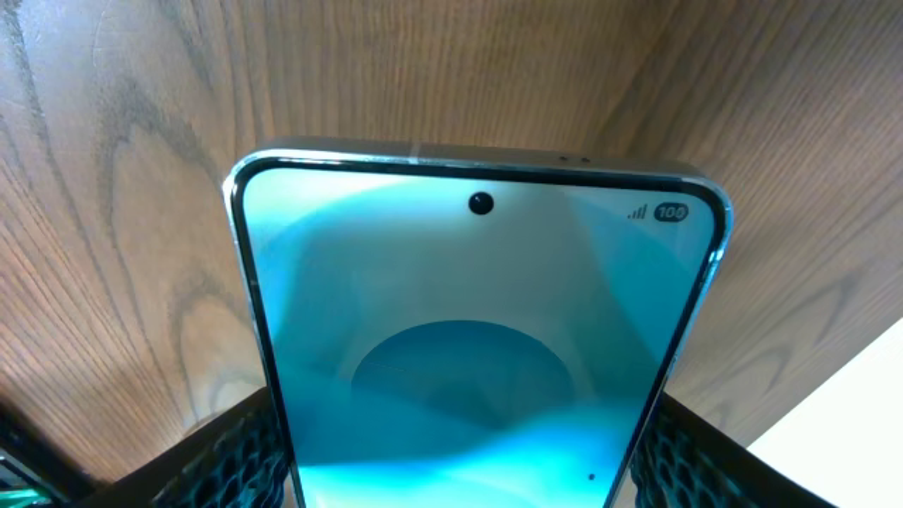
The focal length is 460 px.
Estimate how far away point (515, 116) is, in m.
0.22
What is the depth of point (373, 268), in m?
0.07
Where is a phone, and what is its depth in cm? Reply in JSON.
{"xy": [477, 280], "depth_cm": 7.3}
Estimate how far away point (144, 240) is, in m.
0.24
